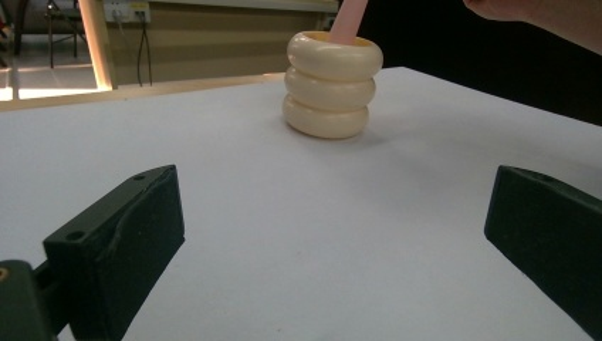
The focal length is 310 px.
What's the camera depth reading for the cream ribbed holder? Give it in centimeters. 31.2 cm
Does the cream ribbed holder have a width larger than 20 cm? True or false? false
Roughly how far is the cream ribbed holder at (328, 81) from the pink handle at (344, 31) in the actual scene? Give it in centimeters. 6.6 cm
